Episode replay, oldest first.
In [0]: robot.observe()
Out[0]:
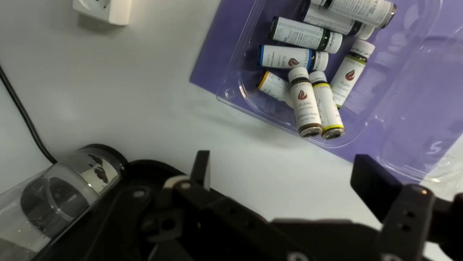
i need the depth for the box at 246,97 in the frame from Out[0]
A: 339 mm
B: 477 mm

A

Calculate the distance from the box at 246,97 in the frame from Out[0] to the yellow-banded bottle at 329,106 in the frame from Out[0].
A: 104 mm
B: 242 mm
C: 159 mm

A

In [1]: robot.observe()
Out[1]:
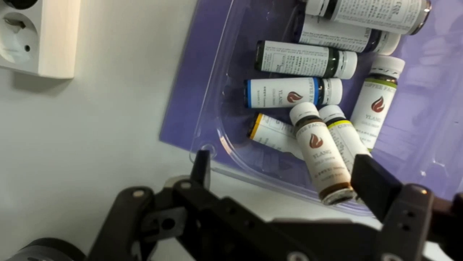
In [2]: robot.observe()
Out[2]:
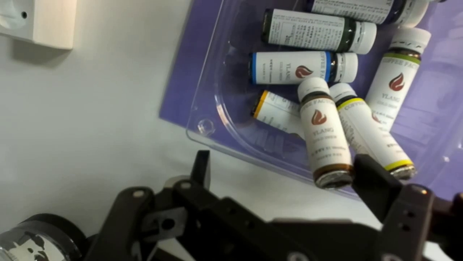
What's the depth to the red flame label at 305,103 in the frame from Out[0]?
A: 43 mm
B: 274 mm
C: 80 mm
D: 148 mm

B

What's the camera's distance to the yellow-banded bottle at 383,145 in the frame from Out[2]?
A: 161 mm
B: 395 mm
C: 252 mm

A

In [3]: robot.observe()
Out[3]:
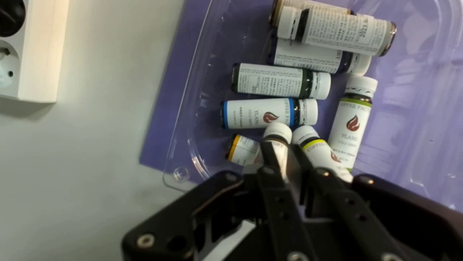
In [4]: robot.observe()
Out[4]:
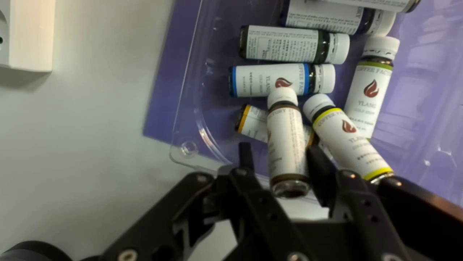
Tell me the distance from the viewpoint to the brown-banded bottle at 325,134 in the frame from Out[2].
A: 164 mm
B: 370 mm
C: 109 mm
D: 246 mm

A

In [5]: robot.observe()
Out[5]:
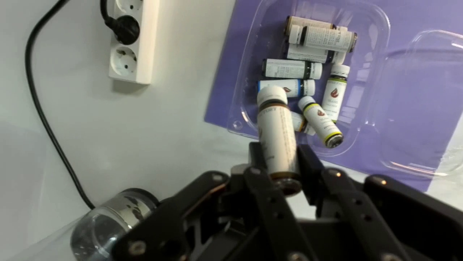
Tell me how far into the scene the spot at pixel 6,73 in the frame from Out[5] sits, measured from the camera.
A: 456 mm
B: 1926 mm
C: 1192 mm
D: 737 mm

A

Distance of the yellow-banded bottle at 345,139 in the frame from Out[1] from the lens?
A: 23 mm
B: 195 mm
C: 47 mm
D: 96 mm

B

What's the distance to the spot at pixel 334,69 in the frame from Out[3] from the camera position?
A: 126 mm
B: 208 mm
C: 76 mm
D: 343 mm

B

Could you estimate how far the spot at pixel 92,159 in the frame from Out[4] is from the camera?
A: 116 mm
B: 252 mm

B

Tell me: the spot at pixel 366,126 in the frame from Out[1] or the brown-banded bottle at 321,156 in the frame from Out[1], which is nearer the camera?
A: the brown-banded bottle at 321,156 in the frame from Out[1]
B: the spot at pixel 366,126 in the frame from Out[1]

A

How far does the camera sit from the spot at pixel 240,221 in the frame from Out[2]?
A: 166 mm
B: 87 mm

B

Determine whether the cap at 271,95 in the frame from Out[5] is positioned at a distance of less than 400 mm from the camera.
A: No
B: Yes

B

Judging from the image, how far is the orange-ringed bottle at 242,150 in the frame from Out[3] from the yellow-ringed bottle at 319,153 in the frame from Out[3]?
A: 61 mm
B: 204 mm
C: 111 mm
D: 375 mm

A

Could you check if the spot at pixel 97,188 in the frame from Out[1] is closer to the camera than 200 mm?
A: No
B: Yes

A

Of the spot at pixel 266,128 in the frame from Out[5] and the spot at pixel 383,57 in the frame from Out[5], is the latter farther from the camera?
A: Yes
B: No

A

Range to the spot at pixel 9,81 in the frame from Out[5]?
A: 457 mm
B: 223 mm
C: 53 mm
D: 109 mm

A

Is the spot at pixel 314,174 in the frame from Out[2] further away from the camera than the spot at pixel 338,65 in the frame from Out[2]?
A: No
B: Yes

A

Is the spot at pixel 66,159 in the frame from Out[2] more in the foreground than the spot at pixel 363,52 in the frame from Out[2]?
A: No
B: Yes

A

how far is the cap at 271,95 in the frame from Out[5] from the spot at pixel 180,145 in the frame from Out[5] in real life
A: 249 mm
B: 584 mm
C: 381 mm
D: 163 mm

A

